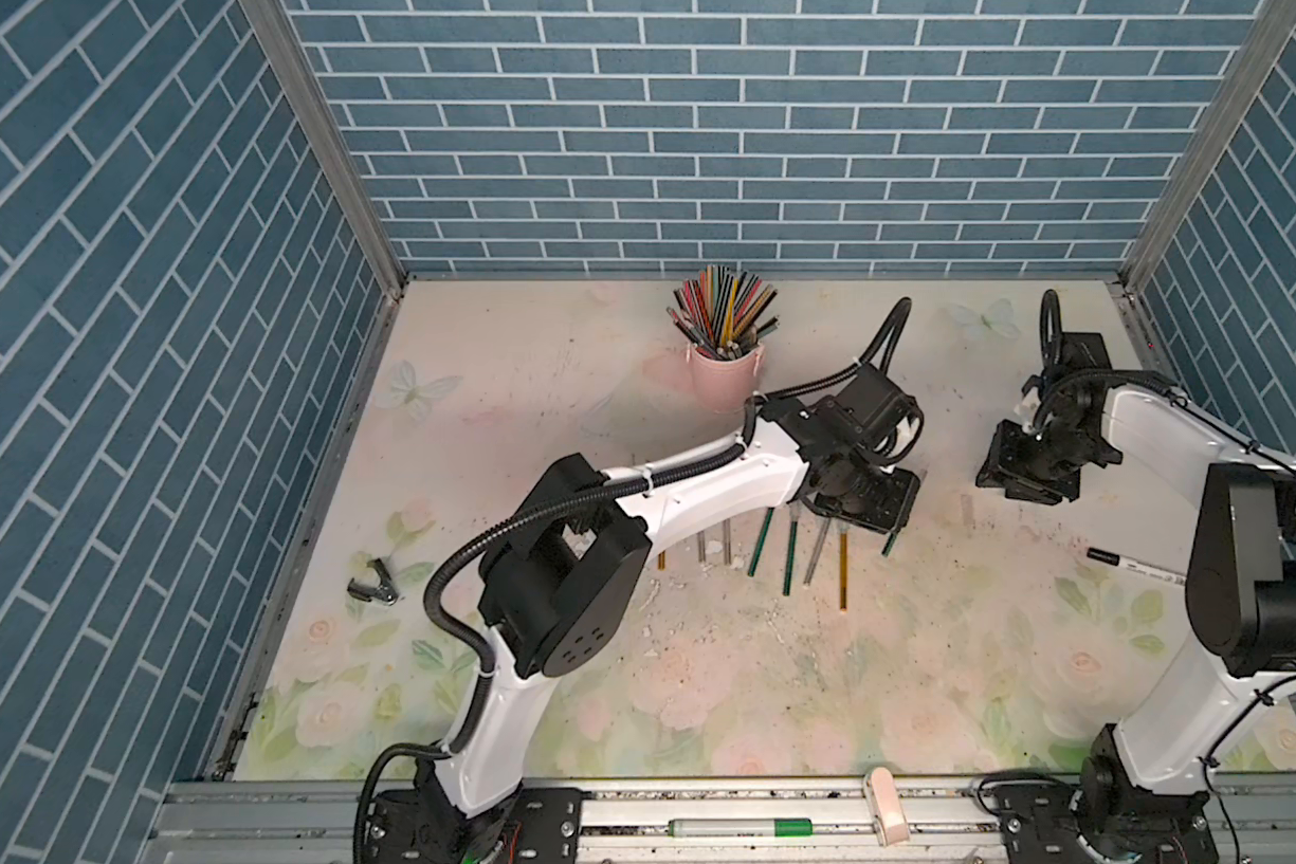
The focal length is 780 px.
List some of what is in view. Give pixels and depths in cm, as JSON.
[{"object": "beige eraser on rail", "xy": [895, 827], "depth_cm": 74.0}]
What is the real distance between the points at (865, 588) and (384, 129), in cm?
87.1
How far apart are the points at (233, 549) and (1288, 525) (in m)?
1.01
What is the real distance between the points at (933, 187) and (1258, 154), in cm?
40.4
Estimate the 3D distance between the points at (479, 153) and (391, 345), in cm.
31.5
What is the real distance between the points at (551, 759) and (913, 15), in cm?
92.8
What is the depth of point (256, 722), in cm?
82.1
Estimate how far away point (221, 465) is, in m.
0.86
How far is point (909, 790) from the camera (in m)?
0.79
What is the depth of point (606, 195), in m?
1.16
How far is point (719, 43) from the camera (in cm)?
96.7
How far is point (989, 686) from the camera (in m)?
0.84
